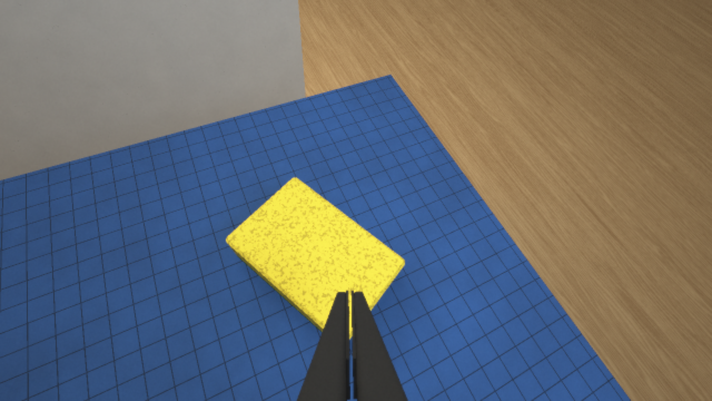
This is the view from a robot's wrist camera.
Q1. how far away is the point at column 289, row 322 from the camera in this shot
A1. The point at column 289, row 322 sits about 0.22 meters away.

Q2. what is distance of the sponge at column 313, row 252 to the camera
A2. About 0.21 meters.

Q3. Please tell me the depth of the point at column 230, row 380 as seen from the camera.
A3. Roughly 0.20 meters.

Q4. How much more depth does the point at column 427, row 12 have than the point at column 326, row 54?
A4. 0.27 meters behind.

